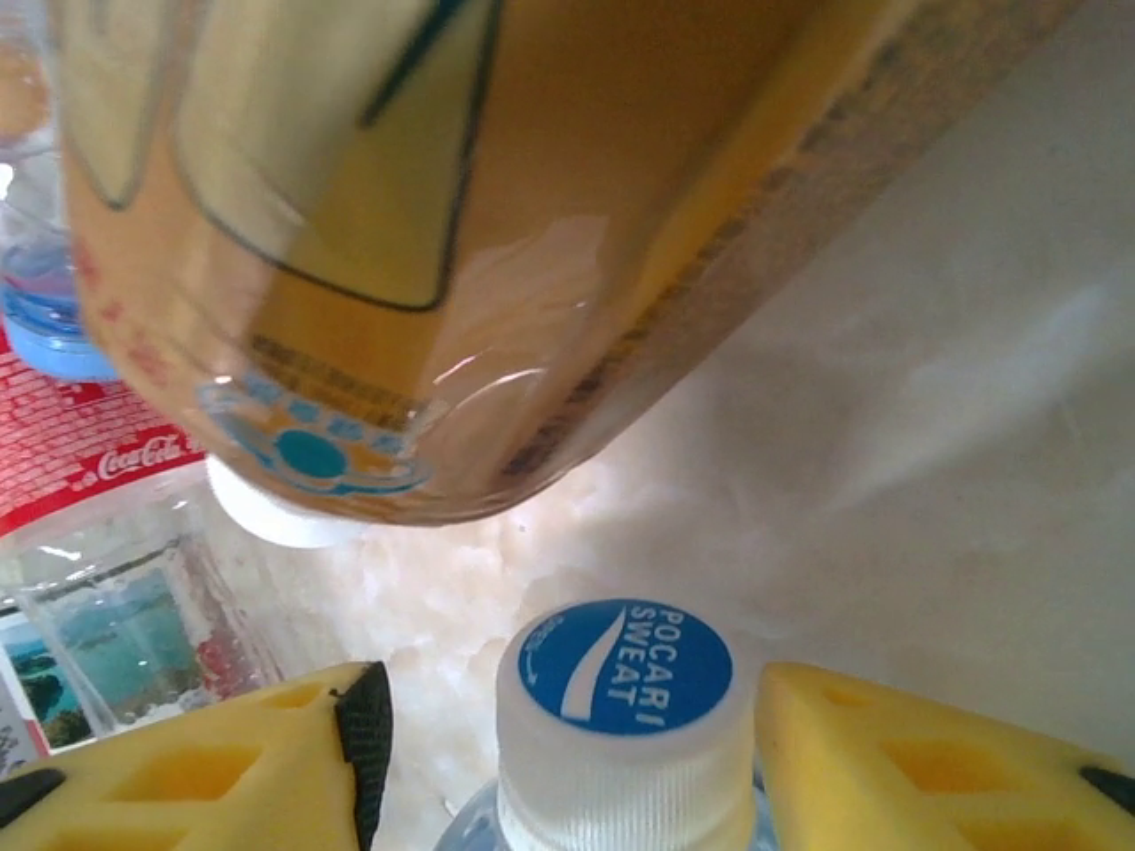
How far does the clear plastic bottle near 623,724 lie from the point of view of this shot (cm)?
7.9 centimeters
